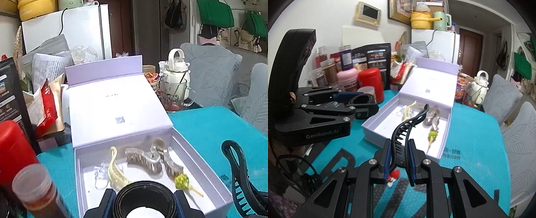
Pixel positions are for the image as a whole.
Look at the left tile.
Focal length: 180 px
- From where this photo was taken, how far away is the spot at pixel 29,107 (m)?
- 0.415m
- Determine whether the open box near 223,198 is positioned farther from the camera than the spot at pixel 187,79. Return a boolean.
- false
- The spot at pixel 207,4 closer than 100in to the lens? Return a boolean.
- true
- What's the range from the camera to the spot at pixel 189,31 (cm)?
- 191.8cm
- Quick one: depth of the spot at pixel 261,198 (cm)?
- 10.2cm
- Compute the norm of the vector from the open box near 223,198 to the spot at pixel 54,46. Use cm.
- 65.0cm
